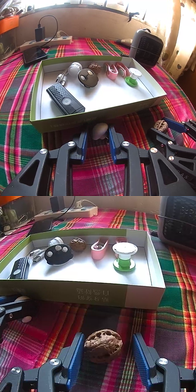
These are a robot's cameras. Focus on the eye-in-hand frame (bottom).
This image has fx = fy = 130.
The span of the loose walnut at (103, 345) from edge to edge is 3.1 cm.
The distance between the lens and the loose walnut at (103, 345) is 9.8 cm.
